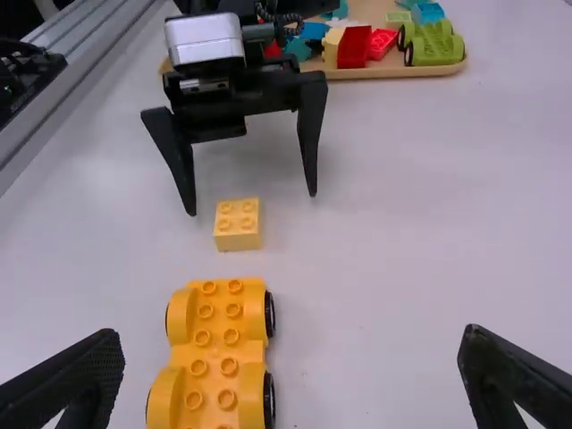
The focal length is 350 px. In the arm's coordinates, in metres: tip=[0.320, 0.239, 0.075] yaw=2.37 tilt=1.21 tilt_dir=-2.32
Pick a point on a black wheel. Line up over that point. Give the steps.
Black wheel: at (269, 393)
Going straight down, the gripper lands: below the image
Gap right in the image ≈ -0.015 m
Gap up in the image ≈ 0.014 m
Image right, in the arm's axes = (cos(yaw), sin(yaw)) = (cos(2.37), sin(2.37)) = (-0.717, 0.697)
Image up, in the arm's axes = (-sin(yaw), cos(yaw)) = (-0.697, -0.717)
Move = gap right × image right + gap up × image up = -0.015 × (-0.717, 0.697) + 0.014 × (-0.697, -0.717) = (0.001, -0.020) m
Target = tip + move = (0.320, 0.239) + (0.001, -0.020) = (0.321, 0.219) m
Length of the move = √(0.001² + (-0.020)²) = 0.02002 m
Lined up before moving (within 0.02 m)? 0.02002 ≥ 0.02, so no
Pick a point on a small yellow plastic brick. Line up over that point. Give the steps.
Small yellow plastic brick: at (237, 222)
Going straight down, the gripper lands: below the image
Gap right in the image ≈ -0.043 m
Gap up in the image ≈ 0.132 m
Image right, in the arm's axes = (cos(yaw), sin(yaw)) = (cos(2.37), sin(2.37)) = (-0.717, 0.697)
Image up, in the arm's axes = (-sin(yaw), cos(yaw)) = (-0.697, -0.717)
Move = gap right × image right + gap up × image up = -0.043 × (-0.717, 0.697) + 0.132 × (-0.697, -0.717) = (-0.061, -0.125) m
Target = tip + move = (0.320, 0.239) + (-0.061, -0.125) = (0.259, 0.114) m
Length of the move = √((-0.061)² + (-0.125)²) = 0.139 m
Lined up before moving (within 0.02 m)? 0.139 ≥ 0.02, so no
